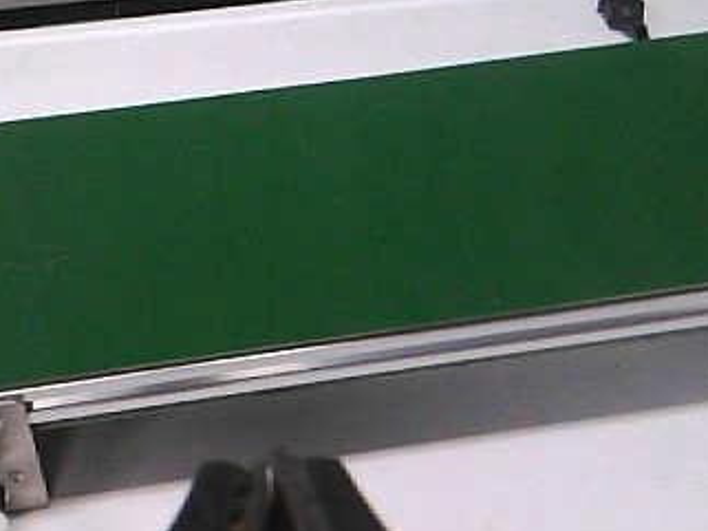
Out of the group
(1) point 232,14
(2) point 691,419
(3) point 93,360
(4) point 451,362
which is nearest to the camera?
(3) point 93,360

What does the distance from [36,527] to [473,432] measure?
0.18m

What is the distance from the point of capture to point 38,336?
381mm

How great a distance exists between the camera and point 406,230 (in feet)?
1.38

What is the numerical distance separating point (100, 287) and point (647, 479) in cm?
22.2

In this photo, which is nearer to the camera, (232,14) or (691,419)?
(691,419)

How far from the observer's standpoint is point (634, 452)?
43.6cm

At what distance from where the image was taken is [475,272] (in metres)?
0.41

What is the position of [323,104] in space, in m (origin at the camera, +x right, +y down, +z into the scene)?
(-0.014, -0.070, 0.475)

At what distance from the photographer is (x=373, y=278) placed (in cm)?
40.4

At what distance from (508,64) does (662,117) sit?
0.07m

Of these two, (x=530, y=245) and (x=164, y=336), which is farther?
(x=530, y=245)

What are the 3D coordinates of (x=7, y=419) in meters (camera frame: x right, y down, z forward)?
(-0.120, 0.054, 0.367)

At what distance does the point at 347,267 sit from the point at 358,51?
0.25m

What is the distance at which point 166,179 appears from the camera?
440 millimetres

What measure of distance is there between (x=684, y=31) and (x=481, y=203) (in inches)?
10.67

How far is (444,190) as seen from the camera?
0.44 m

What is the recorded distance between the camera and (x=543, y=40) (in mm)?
630

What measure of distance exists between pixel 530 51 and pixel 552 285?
0.26m

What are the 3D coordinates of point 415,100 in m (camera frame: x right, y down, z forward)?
(0.027, -0.072, 0.478)

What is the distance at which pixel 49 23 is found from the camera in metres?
0.64

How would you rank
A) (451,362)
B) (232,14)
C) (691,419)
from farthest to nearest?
1. (232,14)
2. (691,419)
3. (451,362)

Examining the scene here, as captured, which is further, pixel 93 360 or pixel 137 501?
pixel 137 501
